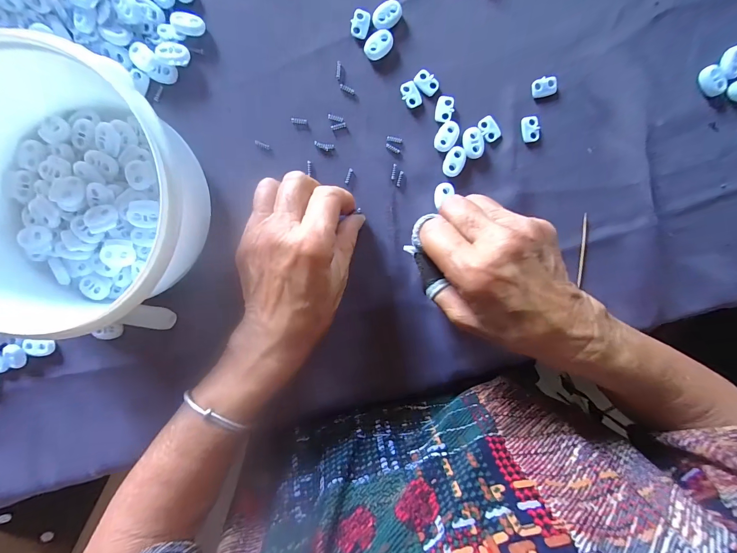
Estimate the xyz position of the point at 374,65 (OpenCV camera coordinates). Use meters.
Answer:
(0.005, -0.158, 0.241)

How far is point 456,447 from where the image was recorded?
0.214 m

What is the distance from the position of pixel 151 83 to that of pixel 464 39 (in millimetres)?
236

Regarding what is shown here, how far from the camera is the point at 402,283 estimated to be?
262 millimetres

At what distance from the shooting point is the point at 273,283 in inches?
7.67

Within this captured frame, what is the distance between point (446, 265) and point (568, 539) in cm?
14.5

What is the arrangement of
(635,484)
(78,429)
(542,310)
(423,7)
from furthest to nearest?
(78,429) > (423,7) > (635,484) > (542,310)

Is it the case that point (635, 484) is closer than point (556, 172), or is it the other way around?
point (635, 484)

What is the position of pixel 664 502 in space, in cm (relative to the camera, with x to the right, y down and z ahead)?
(17.2, 13.1, 18.6)

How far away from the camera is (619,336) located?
19.7cm

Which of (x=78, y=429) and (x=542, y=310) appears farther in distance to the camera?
(x=78, y=429)

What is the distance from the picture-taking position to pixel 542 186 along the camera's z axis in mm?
250

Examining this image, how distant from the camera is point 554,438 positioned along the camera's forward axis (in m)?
0.216

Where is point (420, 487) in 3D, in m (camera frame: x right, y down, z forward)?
(0.031, 0.127, 0.192)

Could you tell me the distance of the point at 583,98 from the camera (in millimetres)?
245

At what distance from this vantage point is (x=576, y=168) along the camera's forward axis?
9.84 inches

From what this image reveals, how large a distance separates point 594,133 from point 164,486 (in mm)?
392

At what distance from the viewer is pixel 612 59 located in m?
0.242

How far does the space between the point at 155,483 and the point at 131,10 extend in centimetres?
31.7

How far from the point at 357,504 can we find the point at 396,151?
0.799ft

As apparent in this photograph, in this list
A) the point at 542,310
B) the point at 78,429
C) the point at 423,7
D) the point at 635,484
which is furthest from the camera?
the point at 78,429

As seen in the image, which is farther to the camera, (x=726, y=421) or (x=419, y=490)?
(x=726, y=421)

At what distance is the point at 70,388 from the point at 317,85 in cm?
31.6
